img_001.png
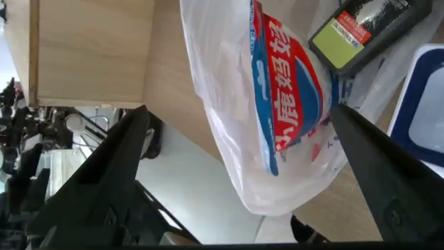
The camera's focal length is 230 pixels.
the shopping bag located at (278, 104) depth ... 21.5 centimetres
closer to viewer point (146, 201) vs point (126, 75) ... Point (146, 201)
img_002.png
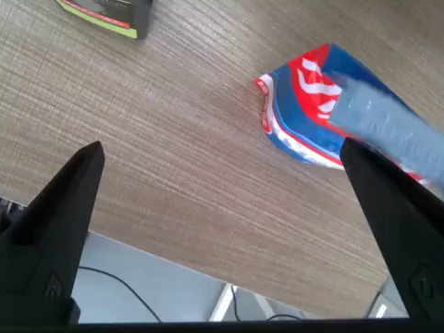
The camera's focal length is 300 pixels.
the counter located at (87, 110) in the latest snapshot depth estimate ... 21.8 centimetres
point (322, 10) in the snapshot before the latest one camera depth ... 28.9 centimetres
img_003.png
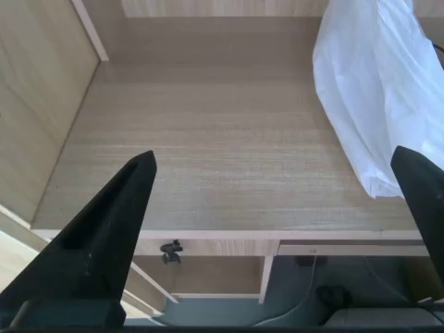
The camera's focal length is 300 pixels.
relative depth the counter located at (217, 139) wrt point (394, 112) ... 11.4 centimetres
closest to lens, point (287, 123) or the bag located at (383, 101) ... The bag located at (383, 101)
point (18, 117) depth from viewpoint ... 35.7 centimetres
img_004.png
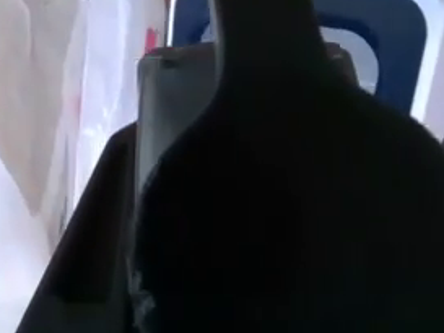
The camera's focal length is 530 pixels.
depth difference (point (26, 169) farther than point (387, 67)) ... 16.8 centimetres
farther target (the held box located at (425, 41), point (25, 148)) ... Point (25, 148)
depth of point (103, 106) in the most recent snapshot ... 22.1 centimetres
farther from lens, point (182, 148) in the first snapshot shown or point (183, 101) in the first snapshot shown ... Point (182, 148) in the first snapshot shown
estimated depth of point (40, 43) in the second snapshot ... 20.0 centimetres
